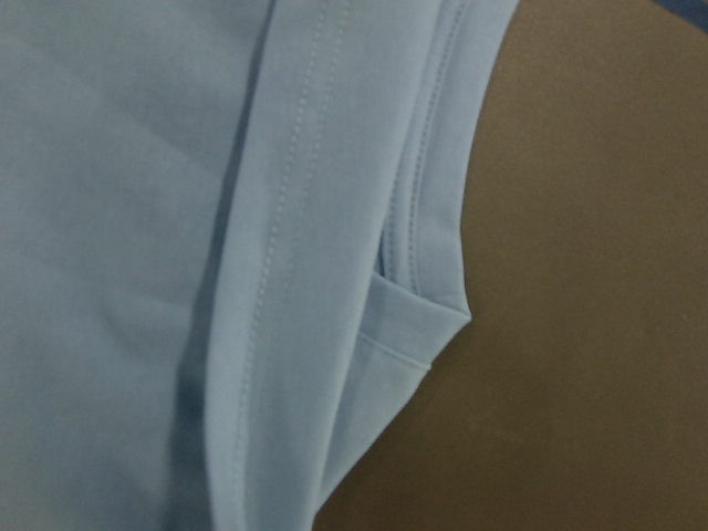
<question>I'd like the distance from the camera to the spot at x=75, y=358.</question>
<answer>roughly 13.0 cm</answer>
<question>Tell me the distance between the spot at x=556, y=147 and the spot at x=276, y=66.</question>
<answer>roughly 9.1 cm</answer>
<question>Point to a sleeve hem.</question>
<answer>x=422, y=310</answer>
